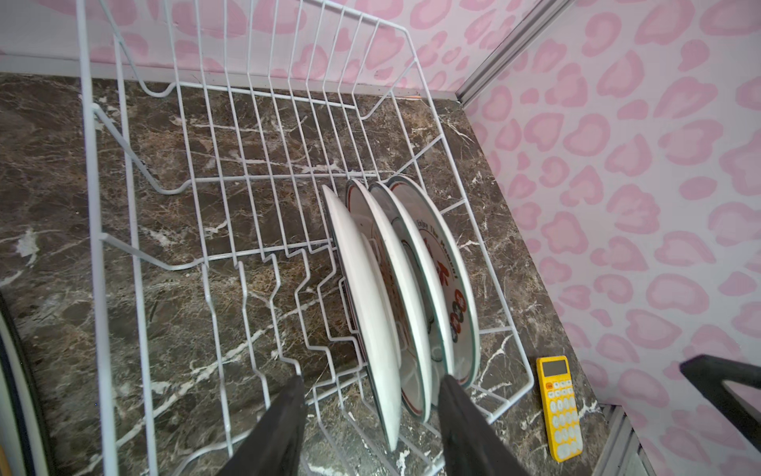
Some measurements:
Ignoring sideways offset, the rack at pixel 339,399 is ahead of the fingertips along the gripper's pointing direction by 12.5 cm.
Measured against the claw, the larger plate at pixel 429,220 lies right.
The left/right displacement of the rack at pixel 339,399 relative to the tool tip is 3.1 cm to the left.
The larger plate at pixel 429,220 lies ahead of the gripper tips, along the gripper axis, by 12.2 cm.
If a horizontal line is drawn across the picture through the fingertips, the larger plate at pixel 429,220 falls above it.
